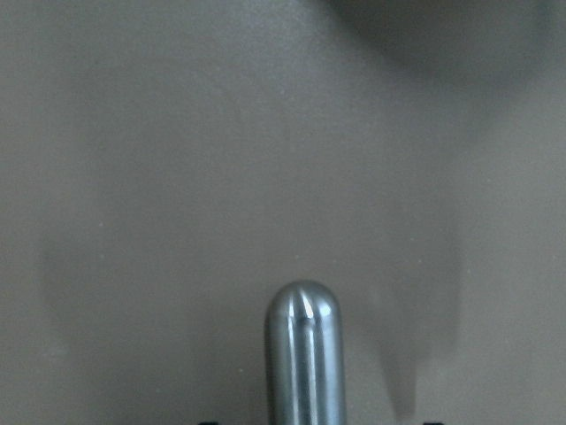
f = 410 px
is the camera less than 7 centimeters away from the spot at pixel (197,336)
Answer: nope
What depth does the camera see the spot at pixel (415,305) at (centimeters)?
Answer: About 15.5 centimeters from the camera.
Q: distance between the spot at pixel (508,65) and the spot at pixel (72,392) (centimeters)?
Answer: They're about 19.9 centimeters apart.
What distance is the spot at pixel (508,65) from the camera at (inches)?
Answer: Approximately 5.9 inches.
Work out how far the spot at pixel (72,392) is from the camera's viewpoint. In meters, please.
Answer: 0.149 meters, roughly.
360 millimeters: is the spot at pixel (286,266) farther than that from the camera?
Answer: nope
